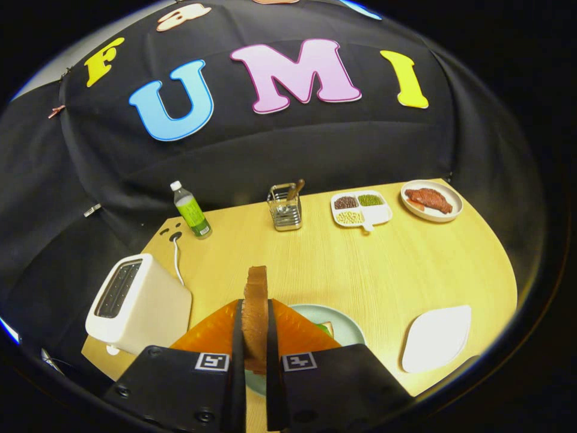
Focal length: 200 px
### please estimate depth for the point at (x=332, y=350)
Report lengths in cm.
6.7 centimetres

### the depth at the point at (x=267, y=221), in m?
0.588 metres

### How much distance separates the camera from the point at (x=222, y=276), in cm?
41.9 centimetres

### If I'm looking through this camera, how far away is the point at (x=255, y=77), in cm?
44.6 centimetres

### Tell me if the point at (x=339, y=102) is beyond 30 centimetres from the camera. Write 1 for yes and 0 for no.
1

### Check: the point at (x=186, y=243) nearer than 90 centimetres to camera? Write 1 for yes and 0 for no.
1

